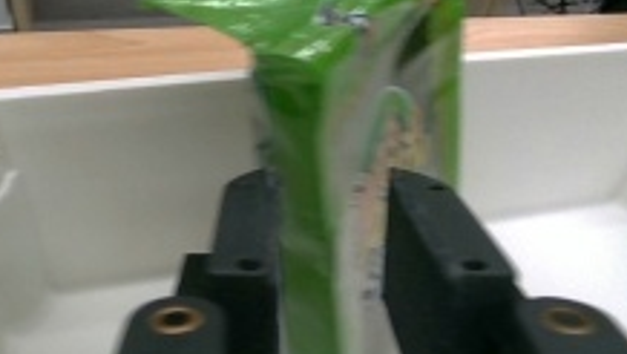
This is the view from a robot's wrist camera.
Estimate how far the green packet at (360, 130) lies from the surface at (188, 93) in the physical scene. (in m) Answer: 0.086
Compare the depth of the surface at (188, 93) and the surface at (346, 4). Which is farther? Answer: surface at (188, 93)
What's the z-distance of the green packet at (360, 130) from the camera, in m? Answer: 0.107
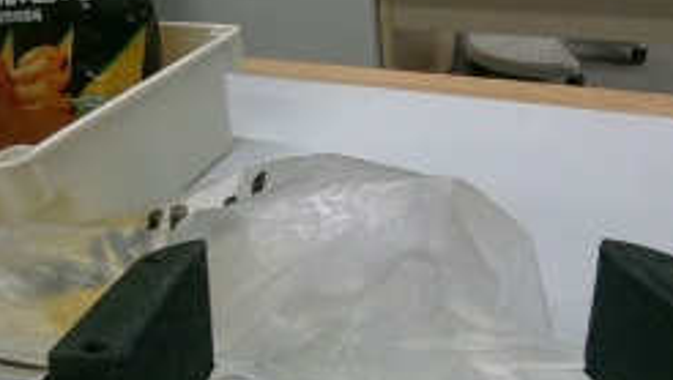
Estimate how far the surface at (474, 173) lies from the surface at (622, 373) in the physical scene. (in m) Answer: 0.280
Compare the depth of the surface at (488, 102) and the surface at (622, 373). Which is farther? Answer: surface at (488, 102)
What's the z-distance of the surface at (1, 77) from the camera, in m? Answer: 0.384
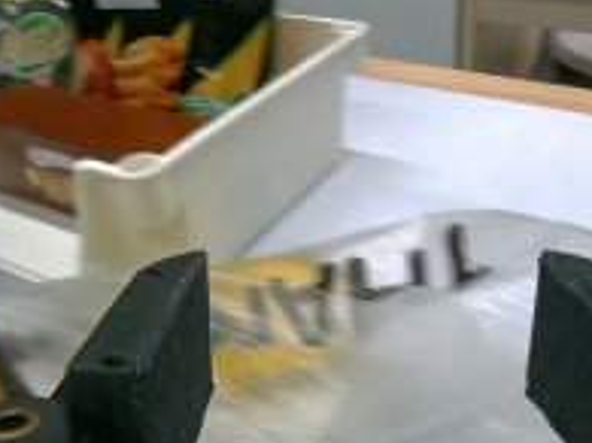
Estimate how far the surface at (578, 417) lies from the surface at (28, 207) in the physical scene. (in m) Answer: 0.370
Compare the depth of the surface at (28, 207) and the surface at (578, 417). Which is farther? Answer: surface at (28, 207)
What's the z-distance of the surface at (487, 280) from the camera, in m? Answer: 0.161
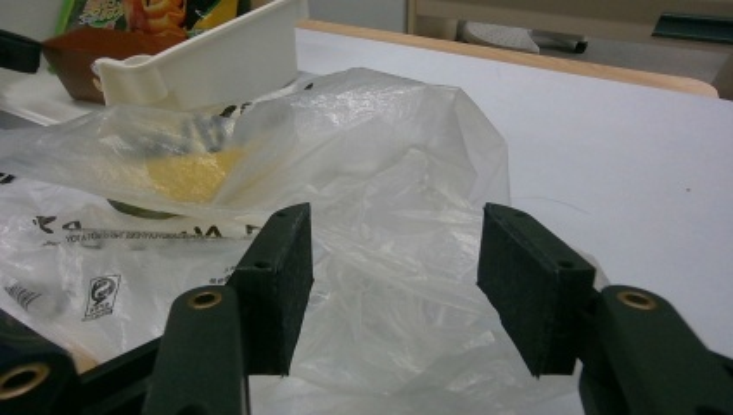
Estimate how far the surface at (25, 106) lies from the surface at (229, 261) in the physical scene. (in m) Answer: 0.328
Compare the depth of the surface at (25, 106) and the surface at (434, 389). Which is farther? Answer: surface at (25, 106)
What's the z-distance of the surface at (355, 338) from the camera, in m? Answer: 0.166
